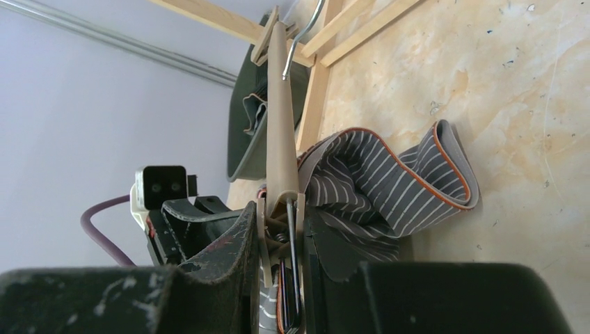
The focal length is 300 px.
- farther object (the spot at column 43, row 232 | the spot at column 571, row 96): the spot at column 43, row 232
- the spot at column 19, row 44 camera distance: 72 cm
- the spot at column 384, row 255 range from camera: 20 cm
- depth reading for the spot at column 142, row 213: 26 cm
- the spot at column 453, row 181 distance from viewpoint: 20 cm
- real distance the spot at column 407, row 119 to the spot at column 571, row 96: 12 cm
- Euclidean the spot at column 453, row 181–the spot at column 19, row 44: 98 cm
